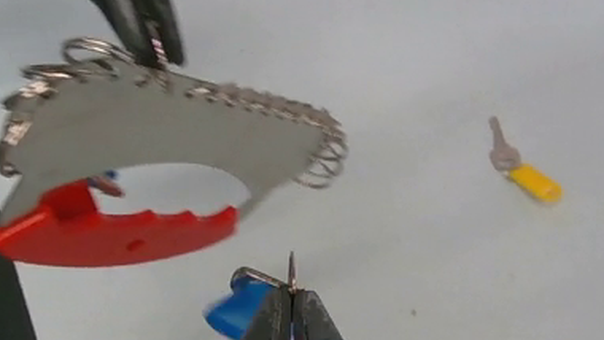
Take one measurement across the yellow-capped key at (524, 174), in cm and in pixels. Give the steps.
Physical span ≈ 7.0 cm
Edges: (493, 140), (551, 202)
Span in pixels = √((551 - 493)² + (202 - 140)²) = 85 px
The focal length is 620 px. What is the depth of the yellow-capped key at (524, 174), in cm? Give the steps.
Depth = focal length · physical span / span in pixels = 620 · 7.0 / 85 = 51.1 cm
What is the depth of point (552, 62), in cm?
56.9
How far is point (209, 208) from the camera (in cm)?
45.8
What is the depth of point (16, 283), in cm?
41.8
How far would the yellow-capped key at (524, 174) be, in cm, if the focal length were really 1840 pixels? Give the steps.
Depth = focal length · physical span / span in pixels = 1840 · 7.0 / 85 = 151.5 cm
